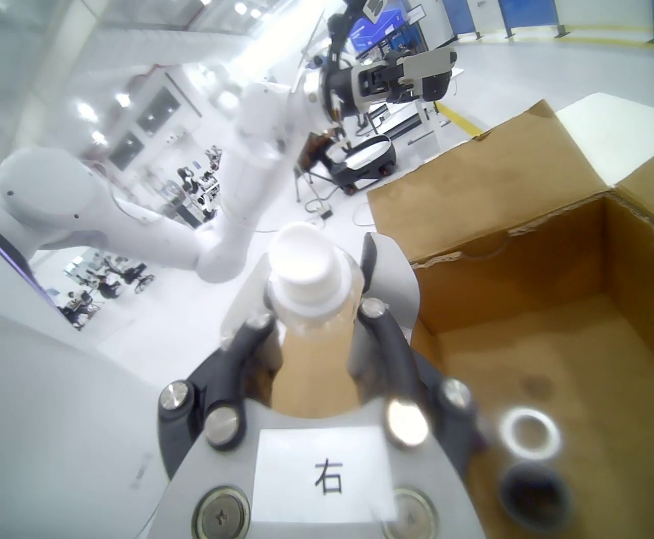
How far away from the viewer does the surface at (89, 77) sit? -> roughly 168.8 inches
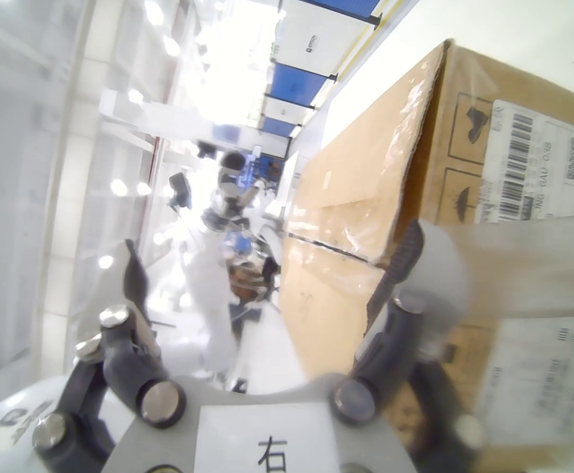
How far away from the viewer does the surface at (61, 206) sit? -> roughly 172.0 inches
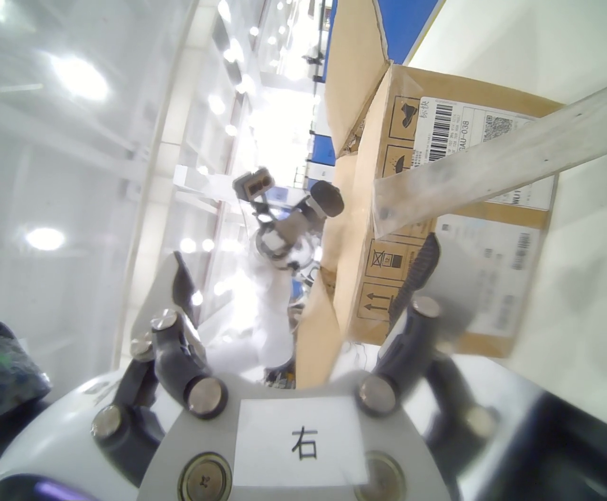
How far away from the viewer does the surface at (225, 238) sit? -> roughly 274.5 inches
